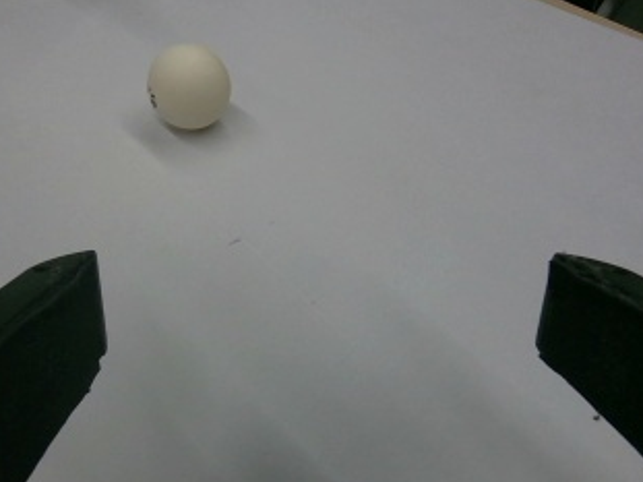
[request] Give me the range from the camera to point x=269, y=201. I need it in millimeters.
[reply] 204 millimeters or so.
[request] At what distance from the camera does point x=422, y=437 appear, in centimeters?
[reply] It's 15.2 centimeters away.
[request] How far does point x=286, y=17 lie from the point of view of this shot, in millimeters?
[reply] Somewhere near 316 millimeters.
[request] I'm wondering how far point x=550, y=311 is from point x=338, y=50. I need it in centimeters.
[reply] The distance is about 25.3 centimeters.
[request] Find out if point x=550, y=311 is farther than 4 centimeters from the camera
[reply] Yes
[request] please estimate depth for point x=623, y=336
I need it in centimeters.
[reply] I'd say 7.7 centimeters.
